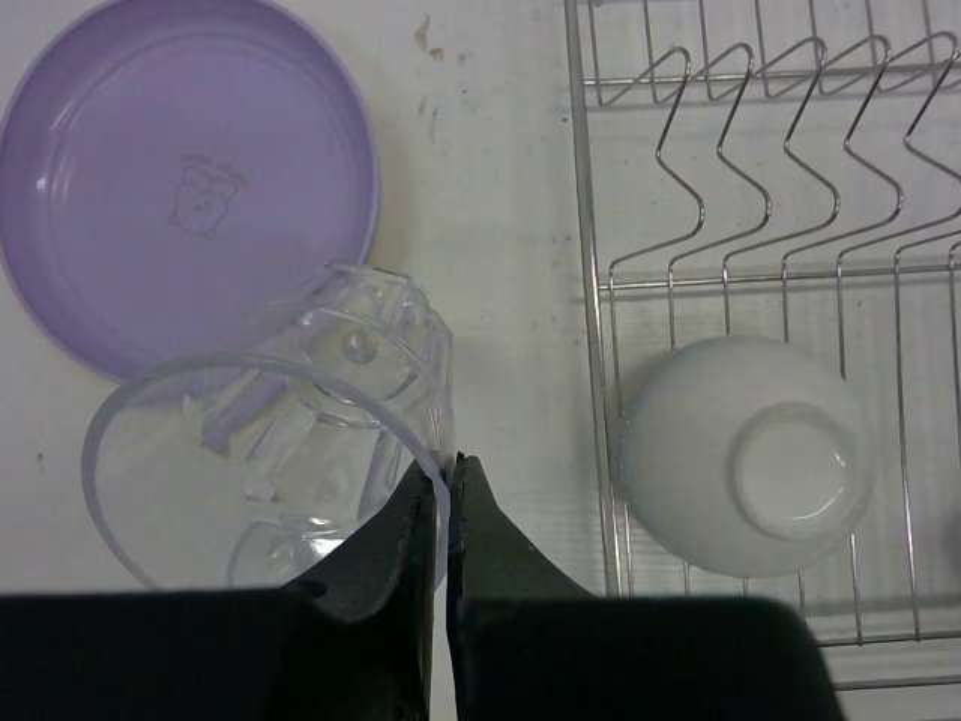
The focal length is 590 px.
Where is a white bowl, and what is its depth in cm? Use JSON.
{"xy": [748, 479], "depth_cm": 23.4}
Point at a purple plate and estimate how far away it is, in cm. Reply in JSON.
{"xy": [188, 153], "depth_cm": 30.2}
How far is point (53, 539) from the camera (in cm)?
32.0
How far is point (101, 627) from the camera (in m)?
0.032
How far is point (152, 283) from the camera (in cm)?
30.3
